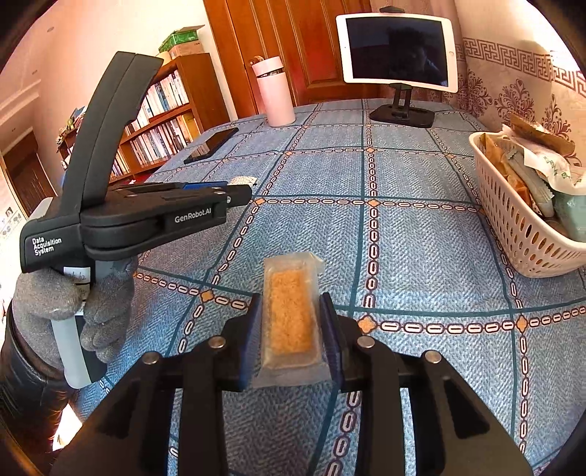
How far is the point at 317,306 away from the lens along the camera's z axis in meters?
0.117

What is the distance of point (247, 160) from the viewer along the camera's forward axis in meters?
0.356

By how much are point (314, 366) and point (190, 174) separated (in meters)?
0.394

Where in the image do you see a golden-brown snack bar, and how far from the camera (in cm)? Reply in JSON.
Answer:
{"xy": [289, 311], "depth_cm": 11.7}

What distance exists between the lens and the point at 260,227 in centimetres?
22.5

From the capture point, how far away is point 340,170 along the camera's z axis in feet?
0.892

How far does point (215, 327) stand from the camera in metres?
0.154

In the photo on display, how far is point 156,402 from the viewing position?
47 millimetres

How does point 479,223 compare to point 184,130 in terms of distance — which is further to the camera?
point 184,130

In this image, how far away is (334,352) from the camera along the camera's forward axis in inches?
3.03

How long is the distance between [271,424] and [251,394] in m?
0.024

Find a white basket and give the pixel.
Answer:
(520, 227)

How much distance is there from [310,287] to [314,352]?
0.123ft

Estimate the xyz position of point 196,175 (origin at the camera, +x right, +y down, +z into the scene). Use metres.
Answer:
(-0.174, -0.121, 0.371)

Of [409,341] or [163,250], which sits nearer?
[409,341]

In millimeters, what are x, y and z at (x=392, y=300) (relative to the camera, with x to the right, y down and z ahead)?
(69, 41, 141)

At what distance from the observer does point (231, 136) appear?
49.8 cm

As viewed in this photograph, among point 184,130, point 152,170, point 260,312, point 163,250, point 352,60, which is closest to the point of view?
point 260,312

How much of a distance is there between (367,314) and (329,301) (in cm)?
4.8
